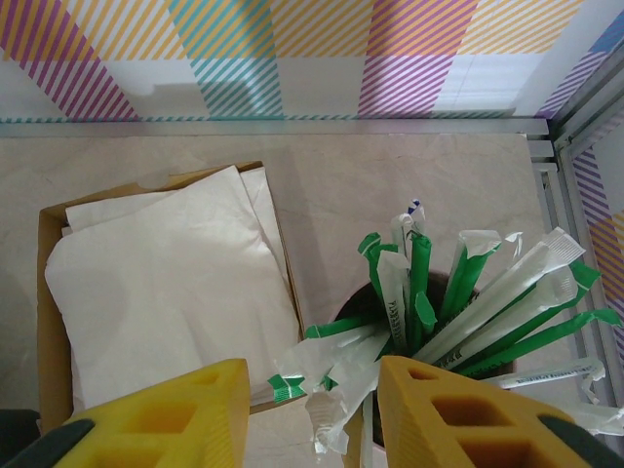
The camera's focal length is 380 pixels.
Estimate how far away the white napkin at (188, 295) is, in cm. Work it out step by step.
True size ≈ 19.0 cm
Edge pixels: (70, 339), (276, 264)
Size in the image = sqrt((276 - 70)^2 + (339 - 264)^2) = 219 px
Distance from the camera = focal length * true size / size in the image = 380 * 19.0 / 219 = 33.0 cm
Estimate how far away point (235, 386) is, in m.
0.077
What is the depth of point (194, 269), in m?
0.357
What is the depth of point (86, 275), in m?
0.347
